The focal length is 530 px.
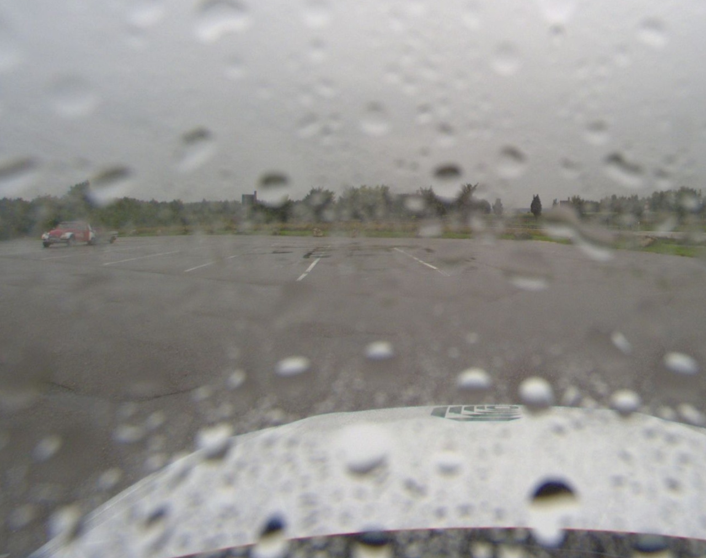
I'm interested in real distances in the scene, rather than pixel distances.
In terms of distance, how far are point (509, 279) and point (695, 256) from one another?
26.2 feet

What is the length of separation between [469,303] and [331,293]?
3163 mm

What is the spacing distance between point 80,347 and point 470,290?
6211 mm

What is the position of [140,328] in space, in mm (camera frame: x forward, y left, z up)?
(8438, 2820, -618)

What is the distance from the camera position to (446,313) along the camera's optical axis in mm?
8126

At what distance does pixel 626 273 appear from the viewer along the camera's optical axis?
11932mm

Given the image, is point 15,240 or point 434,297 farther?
point 15,240

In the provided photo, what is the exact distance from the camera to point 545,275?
1286cm

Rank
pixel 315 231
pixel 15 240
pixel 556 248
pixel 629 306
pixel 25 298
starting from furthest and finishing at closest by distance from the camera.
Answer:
1. pixel 15 240
2. pixel 315 231
3. pixel 556 248
4. pixel 25 298
5. pixel 629 306

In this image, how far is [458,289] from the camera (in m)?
10.9

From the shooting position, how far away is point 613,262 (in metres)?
14.6

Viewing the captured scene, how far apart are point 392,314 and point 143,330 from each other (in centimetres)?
338

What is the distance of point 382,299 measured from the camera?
32.6 feet

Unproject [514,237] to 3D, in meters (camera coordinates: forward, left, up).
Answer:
(32.34, -10.20, 2.46)

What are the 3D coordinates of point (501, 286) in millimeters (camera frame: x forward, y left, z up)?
(10906, -3135, -182)

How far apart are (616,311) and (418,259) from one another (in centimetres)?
1216

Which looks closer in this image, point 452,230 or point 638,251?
point 638,251

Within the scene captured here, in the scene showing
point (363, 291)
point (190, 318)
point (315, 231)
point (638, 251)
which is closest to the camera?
point (190, 318)

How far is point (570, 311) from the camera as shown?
7802 millimetres

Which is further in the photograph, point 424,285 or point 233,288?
point 233,288

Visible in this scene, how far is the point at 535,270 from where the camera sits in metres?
13.7

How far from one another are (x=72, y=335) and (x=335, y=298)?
394 centimetres

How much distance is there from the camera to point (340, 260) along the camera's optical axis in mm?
20095
